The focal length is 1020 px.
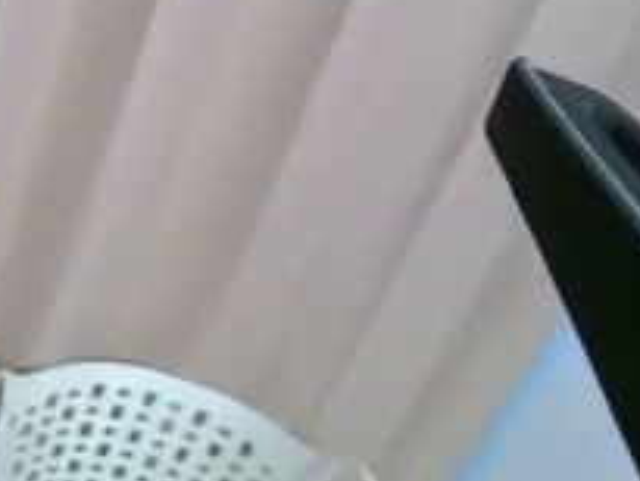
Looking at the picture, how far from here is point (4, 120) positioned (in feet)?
3.423

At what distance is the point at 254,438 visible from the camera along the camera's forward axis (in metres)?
1.454

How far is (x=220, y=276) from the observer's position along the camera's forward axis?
128.1 centimetres

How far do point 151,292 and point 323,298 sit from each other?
0.723ft

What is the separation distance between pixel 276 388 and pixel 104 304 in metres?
0.287

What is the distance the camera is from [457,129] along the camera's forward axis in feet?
3.933

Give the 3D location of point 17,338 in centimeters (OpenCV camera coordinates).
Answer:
(-38.5, 13.0, 126.7)

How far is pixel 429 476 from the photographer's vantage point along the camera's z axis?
63.83 inches

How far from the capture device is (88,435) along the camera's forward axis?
1425 mm

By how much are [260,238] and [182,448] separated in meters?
0.398

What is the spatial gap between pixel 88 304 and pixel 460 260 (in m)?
0.467

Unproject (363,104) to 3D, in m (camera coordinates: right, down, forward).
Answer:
(0.043, -0.149, 1.137)

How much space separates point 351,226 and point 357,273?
0.274 ft

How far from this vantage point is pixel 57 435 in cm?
137.6

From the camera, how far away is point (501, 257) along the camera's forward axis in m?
1.370

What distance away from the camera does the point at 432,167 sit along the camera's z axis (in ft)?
4.028

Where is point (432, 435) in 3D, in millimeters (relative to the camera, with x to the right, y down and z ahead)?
(148, 276, 1572)
